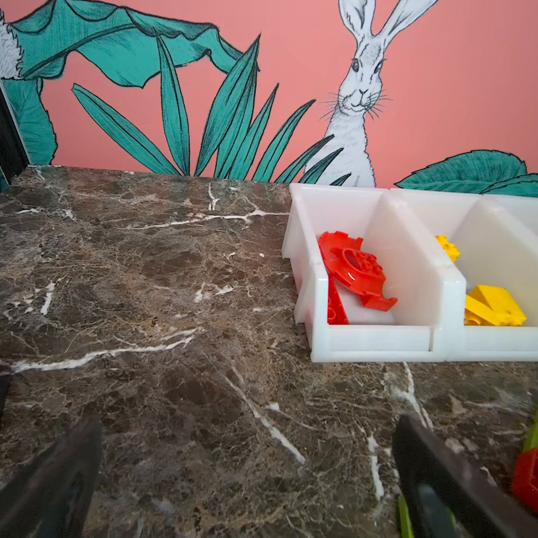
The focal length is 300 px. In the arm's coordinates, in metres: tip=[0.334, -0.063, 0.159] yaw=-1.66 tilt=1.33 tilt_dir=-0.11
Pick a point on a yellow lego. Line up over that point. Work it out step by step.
Yellow lego: at (496, 297)
Going straight down, the gripper lands at: (216, 537)
Offset right in the image ≈ 0.275 m
Offset up in the image ≈ 0.172 m
Image right, in the arm's axes = (cos(yaw), sin(yaw)) = (cos(-1.66), sin(-1.66)) = (-0.089, -0.996)
Image up, in the arm's axes = (-sin(yaw), cos(yaw)) = (0.996, -0.089)
Move = offset right · image right + offset up · image up = 0.275 · (-0.089, -0.996) + 0.172 · (0.996, -0.089) = (0.147, -0.289) m
Goal = tip + move = (0.334, -0.063) + (0.147, -0.289) = (0.481, -0.352) m
Distance to move = √(0.147² + (-0.289)²) = 0.324 m
Lined up before the move (within 0.02 m)? 0.324 ≥ 0.02, so no
